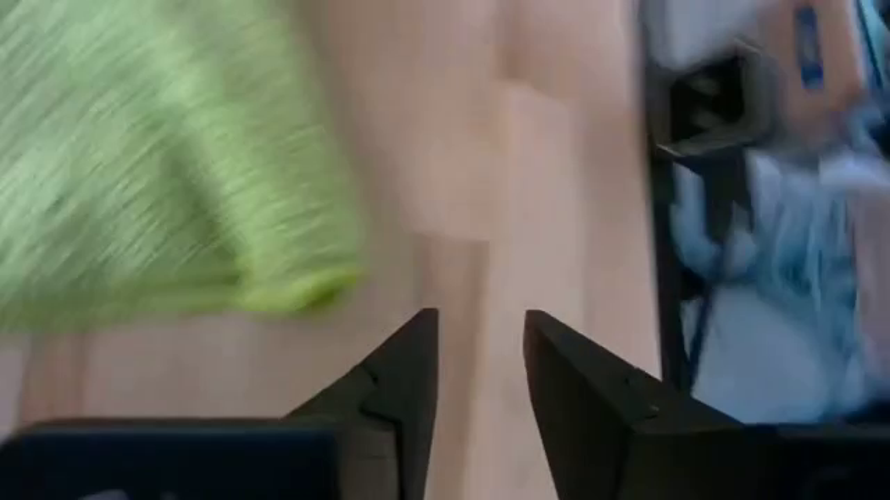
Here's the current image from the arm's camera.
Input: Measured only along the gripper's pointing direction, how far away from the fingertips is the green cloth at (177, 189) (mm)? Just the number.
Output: 11
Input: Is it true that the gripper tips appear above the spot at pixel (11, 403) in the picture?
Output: yes
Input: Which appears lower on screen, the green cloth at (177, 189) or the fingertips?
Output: the fingertips
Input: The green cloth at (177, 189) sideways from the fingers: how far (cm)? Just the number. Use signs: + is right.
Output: -7.7
